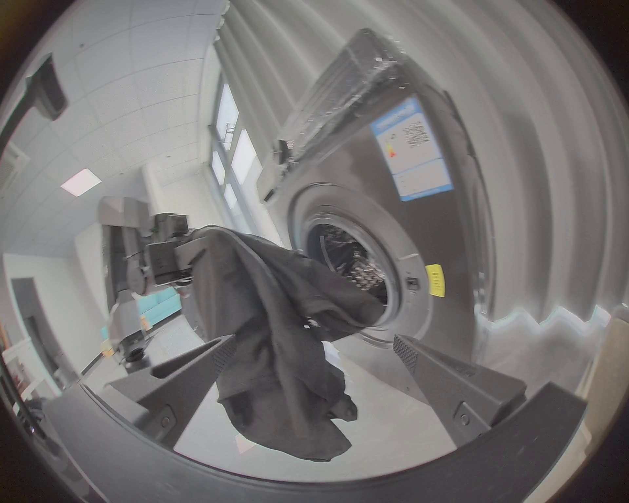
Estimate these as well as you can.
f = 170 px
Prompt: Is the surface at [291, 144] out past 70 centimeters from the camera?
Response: no

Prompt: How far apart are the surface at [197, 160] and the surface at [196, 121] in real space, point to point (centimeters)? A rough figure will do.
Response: 122 centimeters

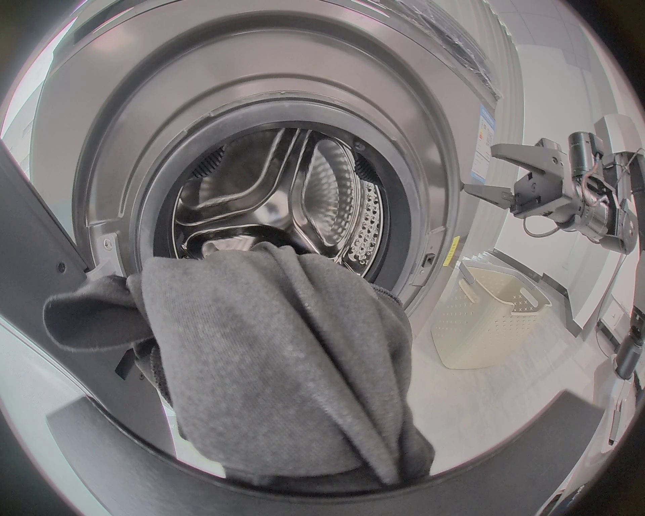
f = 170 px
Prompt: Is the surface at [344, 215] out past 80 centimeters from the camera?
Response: no

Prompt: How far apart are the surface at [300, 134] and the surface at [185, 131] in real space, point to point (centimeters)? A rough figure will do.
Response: 34 centimeters

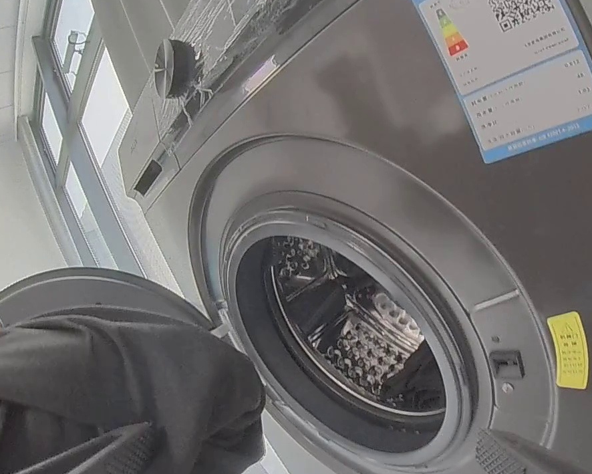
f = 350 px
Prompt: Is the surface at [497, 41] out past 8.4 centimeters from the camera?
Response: yes

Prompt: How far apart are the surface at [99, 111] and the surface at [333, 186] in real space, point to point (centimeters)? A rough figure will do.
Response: 250 centimeters

